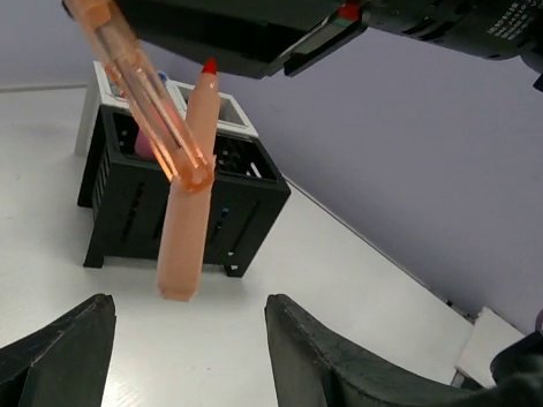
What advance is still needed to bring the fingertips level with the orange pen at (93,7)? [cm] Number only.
5.9
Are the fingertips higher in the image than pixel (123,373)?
yes
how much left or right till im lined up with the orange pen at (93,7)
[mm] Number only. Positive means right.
-27
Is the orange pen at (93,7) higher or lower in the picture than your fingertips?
higher
